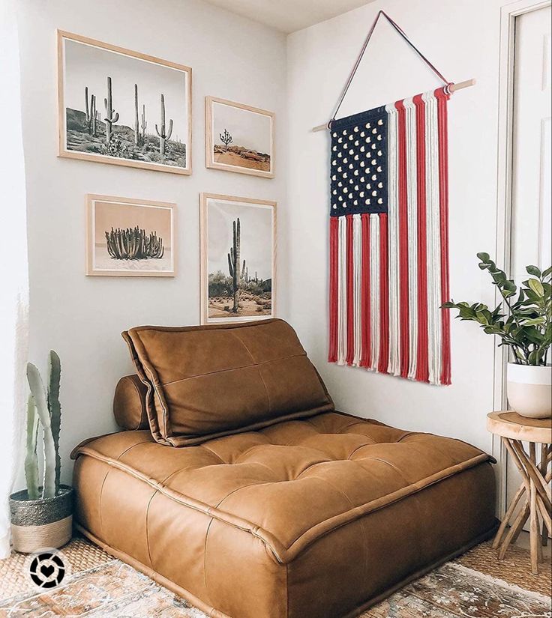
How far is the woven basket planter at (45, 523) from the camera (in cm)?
195.8
